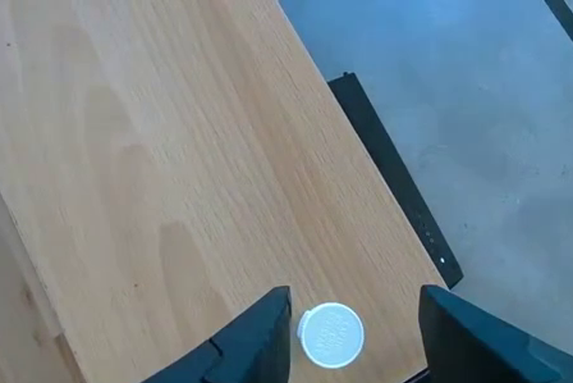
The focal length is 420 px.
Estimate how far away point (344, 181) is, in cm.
24.8
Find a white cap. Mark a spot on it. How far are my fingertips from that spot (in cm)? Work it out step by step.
Where the fingertips would meet: pixel (363, 301), depth ~ 10.9 cm
White cap: pixel (330, 327), depth ~ 17.0 cm
Forward = object depth - fingertip depth = 17.0 - 10.9 = 6.1 cm
Right of the fingertips ~ -0.8 cm
Down from the fingertips ~ 2.1 cm
Distance = sqrt(forward**2 + right**2 + down**2) = sqrt(6.1**2 + (-0.8)**2 + 2.1**2) = 6.5 cm
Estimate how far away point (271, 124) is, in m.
0.25
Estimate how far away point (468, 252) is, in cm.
126.4
